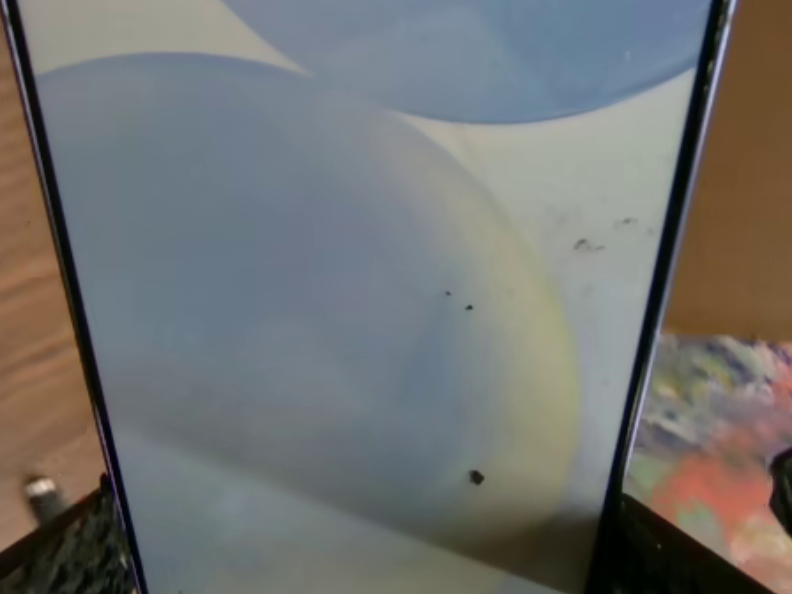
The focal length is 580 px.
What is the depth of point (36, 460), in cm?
25.4
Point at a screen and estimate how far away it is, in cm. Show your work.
Location: (370, 313)
Edges: (71, 312), (663, 312)
Size in the image = 663 - 71 = 592 px
Actual size ≈ 7.6 cm
Distance = focal length × actual size / size in the image = 580 × 7.6 / 592 = 7.4 cm
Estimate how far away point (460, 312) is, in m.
0.07
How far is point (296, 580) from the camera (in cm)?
9.0
